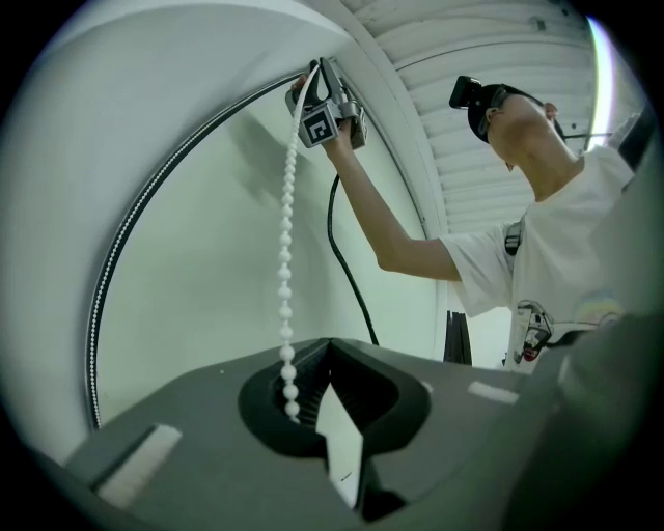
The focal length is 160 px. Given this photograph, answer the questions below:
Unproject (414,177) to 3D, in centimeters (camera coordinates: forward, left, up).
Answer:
(123.5, -76.8, 78.1)

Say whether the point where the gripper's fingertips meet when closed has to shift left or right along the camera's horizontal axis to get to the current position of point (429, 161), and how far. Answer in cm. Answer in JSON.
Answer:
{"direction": "right", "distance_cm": 86.6}

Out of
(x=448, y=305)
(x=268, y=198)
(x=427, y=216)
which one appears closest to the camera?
(x=268, y=198)

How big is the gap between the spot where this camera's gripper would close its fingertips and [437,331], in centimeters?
282.3

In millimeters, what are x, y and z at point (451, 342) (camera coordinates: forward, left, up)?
(1990, -1951, -1299)

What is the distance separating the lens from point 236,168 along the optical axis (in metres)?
0.227

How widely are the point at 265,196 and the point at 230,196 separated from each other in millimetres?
66

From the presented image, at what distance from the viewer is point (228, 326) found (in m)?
0.201

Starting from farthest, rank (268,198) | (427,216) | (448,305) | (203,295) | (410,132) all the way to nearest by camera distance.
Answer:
(448,305), (427,216), (410,132), (268,198), (203,295)

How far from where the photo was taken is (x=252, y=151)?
0.821 ft

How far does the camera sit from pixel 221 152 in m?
0.204

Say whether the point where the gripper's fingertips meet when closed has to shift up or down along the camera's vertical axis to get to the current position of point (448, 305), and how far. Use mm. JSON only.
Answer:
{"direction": "down", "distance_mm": 740}

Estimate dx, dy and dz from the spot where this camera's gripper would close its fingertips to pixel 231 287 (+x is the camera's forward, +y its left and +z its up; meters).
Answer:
(0.103, 0.159, 0.015)

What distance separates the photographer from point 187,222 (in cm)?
16.8

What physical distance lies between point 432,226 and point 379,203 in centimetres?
186.0

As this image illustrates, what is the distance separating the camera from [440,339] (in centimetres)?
200.9

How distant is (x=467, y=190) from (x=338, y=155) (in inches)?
77.13

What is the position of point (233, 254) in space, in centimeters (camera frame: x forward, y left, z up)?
(22.1, 15.1, 1.2)

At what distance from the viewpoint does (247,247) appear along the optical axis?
0.238m

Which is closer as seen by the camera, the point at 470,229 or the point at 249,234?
the point at 249,234

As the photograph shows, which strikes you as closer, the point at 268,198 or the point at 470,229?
the point at 268,198

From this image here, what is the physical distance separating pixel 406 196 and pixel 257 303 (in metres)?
1.460

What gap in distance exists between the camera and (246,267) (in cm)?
23.5

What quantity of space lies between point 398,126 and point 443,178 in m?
0.828

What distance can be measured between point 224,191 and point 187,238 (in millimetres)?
96

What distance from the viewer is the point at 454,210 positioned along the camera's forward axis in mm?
1629
